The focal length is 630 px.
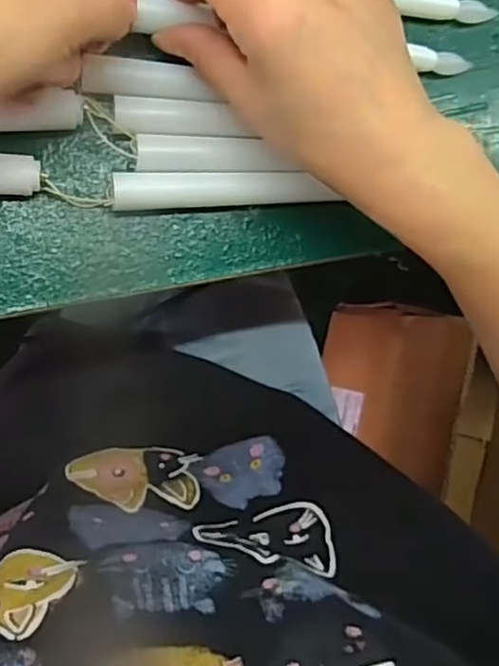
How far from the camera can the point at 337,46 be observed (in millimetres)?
217

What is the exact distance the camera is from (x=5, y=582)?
28.2 cm

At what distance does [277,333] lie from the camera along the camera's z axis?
1.715ft

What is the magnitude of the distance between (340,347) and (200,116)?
832 mm

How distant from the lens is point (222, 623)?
286 mm

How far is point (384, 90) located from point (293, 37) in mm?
39

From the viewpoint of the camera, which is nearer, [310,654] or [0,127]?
[0,127]

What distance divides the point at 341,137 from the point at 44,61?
109 millimetres

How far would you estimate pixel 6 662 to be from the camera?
0.232 metres

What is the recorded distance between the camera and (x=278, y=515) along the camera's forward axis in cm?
39.6

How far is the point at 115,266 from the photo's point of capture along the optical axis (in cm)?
28.0

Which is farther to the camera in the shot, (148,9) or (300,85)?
(148,9)

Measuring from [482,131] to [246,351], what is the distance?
0.241 meters

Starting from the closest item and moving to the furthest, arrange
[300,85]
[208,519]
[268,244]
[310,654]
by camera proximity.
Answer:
[300,85]
[310,654]
[268,244]
[208,519]

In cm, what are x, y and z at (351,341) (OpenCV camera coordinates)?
(15.1, 0.6, 103.0)

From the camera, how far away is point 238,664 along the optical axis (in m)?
0.267

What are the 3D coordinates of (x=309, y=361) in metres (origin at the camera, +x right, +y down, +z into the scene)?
(0.046, 0.020, 0.542)

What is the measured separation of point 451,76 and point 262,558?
256mm

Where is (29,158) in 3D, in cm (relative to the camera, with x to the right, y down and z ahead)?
(-9.5, -7.6, 25.4)

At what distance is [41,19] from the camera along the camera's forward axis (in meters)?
0.183

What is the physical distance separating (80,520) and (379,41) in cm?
28.3

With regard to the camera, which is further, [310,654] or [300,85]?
[310,654]

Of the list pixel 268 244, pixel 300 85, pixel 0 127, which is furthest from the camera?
pixel 268 244
